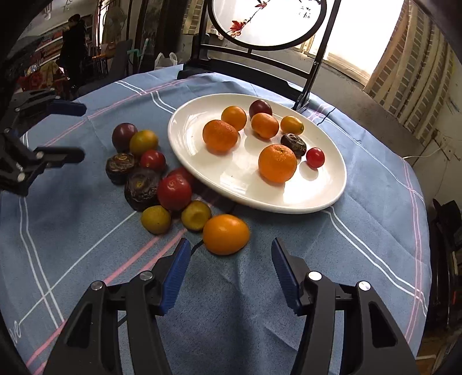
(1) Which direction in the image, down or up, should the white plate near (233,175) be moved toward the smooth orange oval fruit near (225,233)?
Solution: down
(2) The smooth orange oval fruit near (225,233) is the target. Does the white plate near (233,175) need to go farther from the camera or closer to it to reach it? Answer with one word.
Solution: closer
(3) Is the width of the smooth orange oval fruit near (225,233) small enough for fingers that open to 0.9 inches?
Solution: no
